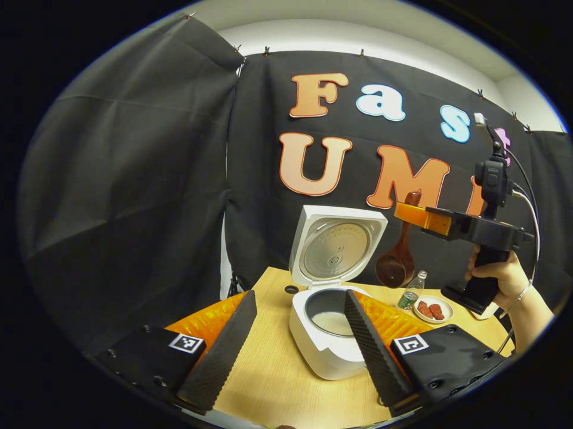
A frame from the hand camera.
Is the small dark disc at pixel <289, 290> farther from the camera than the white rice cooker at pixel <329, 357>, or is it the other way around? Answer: The small dark disc.
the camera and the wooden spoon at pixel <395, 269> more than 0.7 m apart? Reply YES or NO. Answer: NO.
